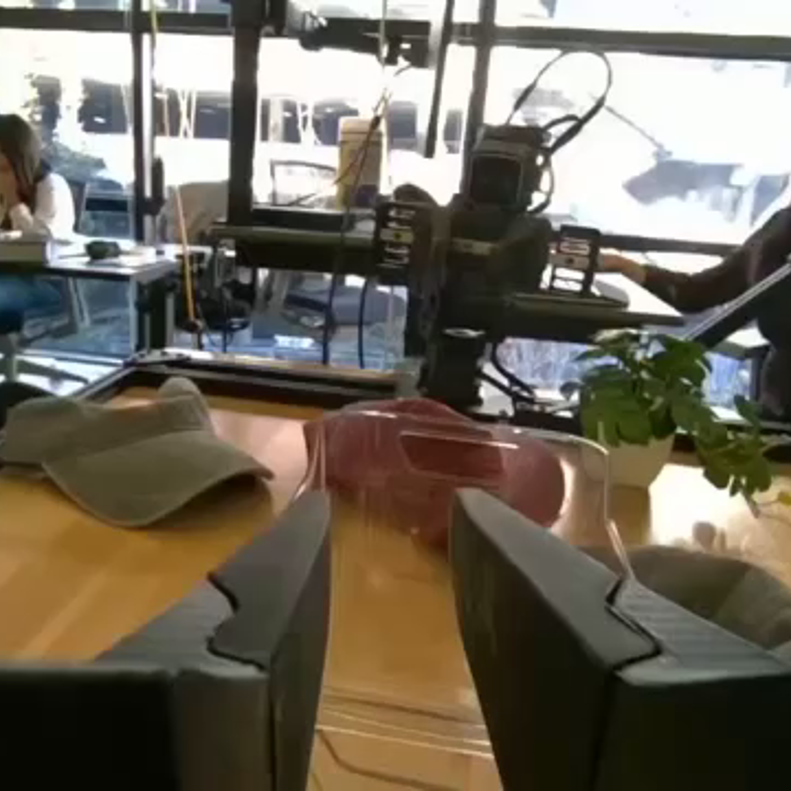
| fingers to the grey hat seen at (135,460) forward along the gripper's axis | 38.4 cm |
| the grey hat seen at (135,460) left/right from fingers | left 15.6 cm |
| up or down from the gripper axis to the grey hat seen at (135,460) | down |
